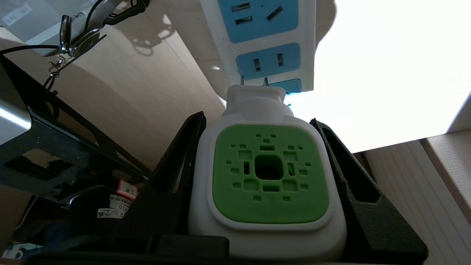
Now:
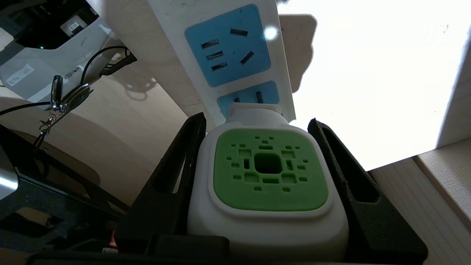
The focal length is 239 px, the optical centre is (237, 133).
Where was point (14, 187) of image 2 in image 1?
[27, 127]
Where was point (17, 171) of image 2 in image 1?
[29, 111]
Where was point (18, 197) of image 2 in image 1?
[30, 137]
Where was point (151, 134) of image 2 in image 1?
[152, 94]
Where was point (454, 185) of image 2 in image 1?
[458, 170]
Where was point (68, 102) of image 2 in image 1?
[78, 46]
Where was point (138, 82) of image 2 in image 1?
[143, 37]
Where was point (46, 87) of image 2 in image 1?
[47, 30]
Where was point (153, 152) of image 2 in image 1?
[153, 112]
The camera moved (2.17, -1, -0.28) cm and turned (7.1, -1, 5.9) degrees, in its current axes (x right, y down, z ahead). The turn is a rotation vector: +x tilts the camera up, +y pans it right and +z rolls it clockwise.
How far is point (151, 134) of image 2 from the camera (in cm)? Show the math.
Match in image 1: (152, 94)
Lens distortion: small
Corrected for the turn = (152, 94) rotated by (-7.1, 1, -5.9) degrees = (156, 133)
Parallax in x = 156 − 151 = 5 px, too small to triangulate
Estimated depth ≈ 123.0 cm
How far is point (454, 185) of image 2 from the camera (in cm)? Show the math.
Match in image 1: (458, 170)
Lens distortion: small
Corrected for the turn = (458, 170) rotated by (-7.1, 1, -5.9) degrees = (475, 178)
Parallax in x = 475 − 454 = 21 px
Pixels from centre = 475 − 237 = 238 px
Depth = (focal length × move right − pixels from centre × move ahead) / parallax = (239 × 2.17 − 238 × (-0.28)) / 21 = (518.63 − (-66.64)) / 21 = 585.27 / 21 = 27.9 cm
